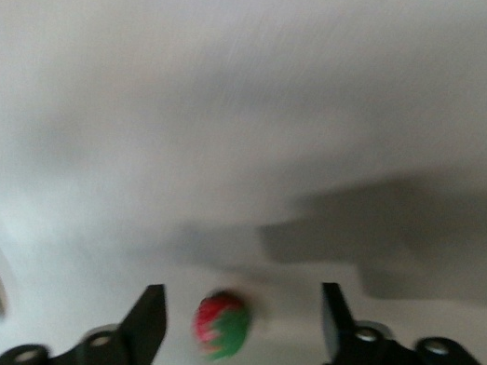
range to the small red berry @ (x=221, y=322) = 19.1 centimetres
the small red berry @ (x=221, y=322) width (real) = 3.4 centimetres
